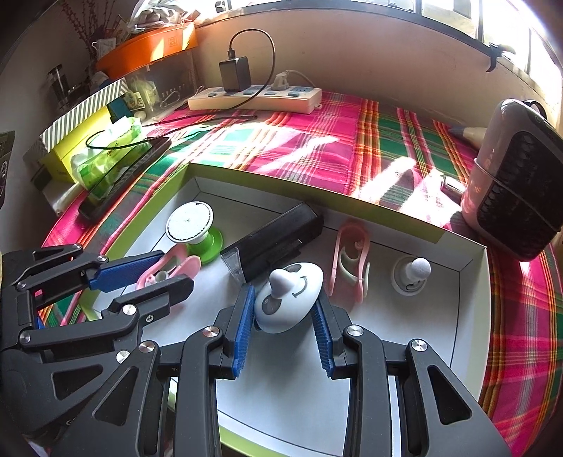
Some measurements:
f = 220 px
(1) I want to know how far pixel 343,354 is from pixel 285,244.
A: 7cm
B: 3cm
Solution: A
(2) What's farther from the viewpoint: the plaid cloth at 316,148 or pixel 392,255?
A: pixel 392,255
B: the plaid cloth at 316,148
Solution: B
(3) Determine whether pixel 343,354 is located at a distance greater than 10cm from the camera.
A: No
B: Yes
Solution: A
